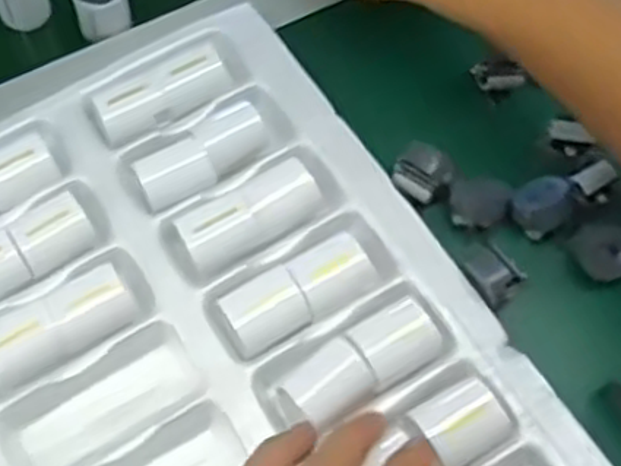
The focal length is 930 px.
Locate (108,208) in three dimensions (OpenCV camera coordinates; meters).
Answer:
(-0.101, -0.012, 0.462)

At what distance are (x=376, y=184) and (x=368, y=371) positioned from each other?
0.10m

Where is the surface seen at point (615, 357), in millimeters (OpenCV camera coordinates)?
(145, 58, 476)

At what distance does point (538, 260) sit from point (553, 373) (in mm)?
56

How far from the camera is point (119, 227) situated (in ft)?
1.50

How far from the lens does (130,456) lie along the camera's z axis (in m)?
0.43

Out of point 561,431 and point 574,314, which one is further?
point 574,314

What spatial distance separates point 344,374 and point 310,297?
3.9cm

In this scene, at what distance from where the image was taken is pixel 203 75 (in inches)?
19.07

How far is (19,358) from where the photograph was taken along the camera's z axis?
16.39 inches

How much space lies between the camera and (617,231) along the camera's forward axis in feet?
1.54

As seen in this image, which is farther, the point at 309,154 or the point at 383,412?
the point at 309,154

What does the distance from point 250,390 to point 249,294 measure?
0.04m

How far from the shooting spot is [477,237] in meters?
0.48

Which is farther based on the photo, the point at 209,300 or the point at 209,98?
the point at 209,98

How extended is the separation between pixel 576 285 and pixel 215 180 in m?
0.18

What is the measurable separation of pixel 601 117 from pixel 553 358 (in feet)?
0.41

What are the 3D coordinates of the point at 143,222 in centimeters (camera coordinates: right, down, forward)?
(-8.2, -0.5, 45.7)

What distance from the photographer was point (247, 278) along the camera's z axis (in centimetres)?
44.0

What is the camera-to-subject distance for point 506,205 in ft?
1.55

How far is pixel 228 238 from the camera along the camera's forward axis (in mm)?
449
